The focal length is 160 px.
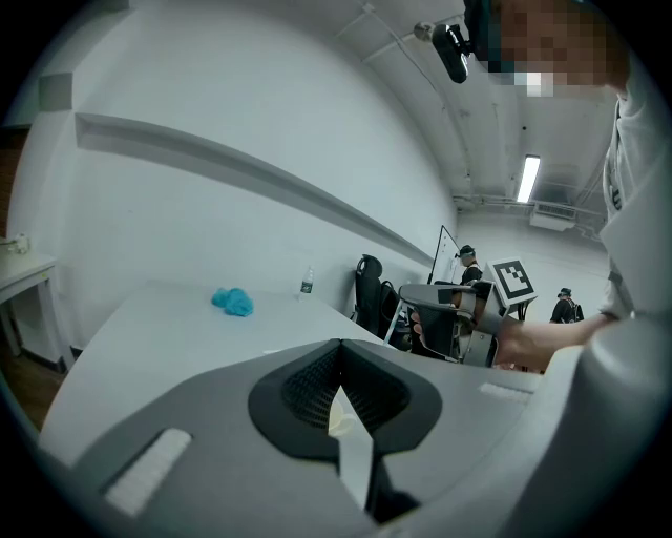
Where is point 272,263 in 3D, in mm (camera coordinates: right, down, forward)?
(-449, -20, 1046)

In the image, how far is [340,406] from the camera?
0.294 metres

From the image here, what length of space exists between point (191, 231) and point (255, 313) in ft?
2.038

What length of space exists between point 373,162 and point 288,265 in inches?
45.95

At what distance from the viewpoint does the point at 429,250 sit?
2.401 m

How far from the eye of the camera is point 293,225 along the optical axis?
1096mm

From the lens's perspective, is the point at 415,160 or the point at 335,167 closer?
the point at 335,167

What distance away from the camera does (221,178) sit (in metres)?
0.737

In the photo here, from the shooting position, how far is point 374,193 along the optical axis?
1348 mm

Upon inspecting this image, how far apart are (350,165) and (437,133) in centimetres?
180.5

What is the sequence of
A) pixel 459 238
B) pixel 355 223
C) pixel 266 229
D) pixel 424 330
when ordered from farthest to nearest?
pixel 459 238 → pixel 355 223 → pixel 266 229 → pixel 424 330

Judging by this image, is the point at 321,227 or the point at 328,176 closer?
the point at 328,176

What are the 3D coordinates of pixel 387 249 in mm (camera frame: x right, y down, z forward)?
(619, -204, 1889)

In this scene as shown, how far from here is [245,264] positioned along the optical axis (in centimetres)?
92.9

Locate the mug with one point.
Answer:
(339, 417)

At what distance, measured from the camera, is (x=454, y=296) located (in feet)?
0.607

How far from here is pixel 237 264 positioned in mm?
900

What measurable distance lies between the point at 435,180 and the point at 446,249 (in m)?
1.300
